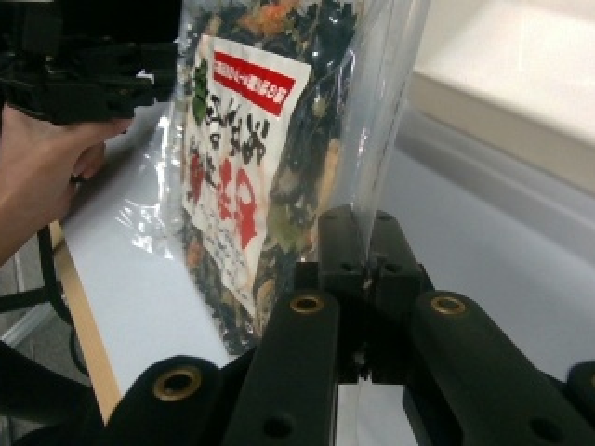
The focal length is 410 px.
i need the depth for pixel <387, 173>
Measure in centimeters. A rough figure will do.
25 cm
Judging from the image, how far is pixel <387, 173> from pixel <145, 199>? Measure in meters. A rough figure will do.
0.21 m
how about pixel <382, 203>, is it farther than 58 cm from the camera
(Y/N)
N
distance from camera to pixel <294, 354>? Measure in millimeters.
61 mm
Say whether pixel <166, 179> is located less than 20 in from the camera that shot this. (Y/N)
Y
